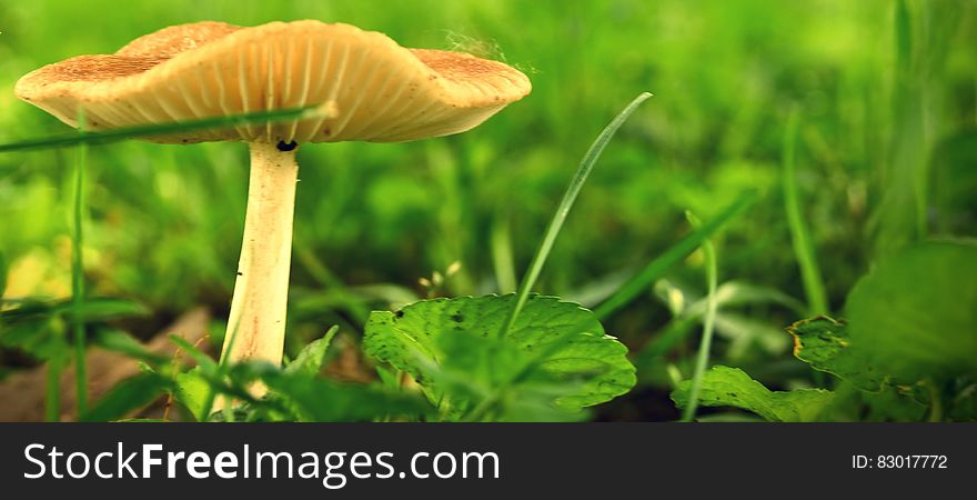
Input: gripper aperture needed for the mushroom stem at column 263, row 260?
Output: 0.2 inches
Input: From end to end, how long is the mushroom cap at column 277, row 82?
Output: 2.1 inches
